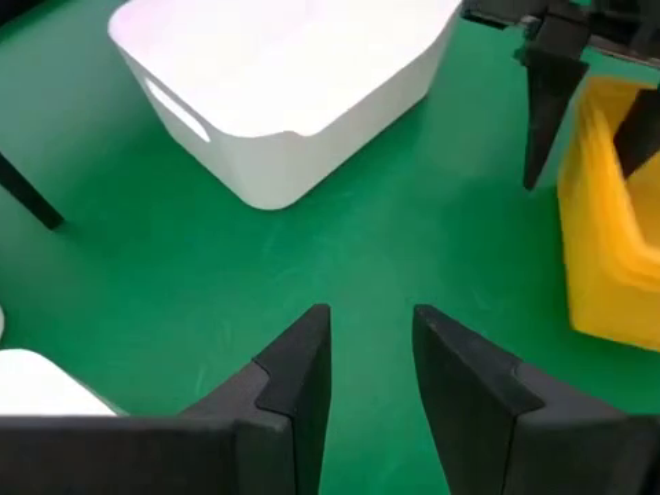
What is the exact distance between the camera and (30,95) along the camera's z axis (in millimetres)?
357

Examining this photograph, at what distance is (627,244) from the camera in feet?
0.586

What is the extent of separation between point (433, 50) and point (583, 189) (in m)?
0.144

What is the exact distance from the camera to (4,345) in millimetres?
263

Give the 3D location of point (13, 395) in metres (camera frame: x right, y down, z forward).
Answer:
(-0.131, 0.061, 0.182)

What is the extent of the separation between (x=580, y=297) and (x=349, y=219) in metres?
0.148

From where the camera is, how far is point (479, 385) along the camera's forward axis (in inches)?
2.67

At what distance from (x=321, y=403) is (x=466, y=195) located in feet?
0.860

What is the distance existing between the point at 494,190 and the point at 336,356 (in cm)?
16.5

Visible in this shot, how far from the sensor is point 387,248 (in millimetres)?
296

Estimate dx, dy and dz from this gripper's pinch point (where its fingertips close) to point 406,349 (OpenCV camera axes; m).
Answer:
(0.035, 0.041, 0.155)

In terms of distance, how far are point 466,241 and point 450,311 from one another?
53mm

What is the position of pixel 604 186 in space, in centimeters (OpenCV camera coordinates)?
(12.9, -2.9, 20.8)

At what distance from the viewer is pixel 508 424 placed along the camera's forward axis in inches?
2.36

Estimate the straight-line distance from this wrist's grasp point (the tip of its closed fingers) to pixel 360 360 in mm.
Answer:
159

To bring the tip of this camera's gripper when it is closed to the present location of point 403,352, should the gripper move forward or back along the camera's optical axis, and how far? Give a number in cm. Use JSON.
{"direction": "forward", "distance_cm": 15.4}

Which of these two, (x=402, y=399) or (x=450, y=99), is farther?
(x=450, y=99)

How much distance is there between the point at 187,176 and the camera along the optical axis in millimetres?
322

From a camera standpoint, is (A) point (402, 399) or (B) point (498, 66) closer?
(A) point (402, 399)

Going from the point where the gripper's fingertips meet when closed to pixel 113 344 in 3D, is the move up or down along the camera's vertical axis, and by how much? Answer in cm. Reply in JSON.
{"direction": "down", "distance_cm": 3.8}

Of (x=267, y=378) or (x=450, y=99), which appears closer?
(x=267, y=378)

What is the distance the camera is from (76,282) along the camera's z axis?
0.282 meters

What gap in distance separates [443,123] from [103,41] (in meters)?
0.301

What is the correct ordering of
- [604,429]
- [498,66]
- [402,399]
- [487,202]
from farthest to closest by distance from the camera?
1. [498,66]
2. [487,202]
3. [402,399]
4. [604,429]

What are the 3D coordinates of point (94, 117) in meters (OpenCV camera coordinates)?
(-0.185, -0.102, 0.347)

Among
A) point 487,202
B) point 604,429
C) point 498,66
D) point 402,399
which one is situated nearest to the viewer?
point 604,429

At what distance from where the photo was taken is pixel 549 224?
30.7 centimetres
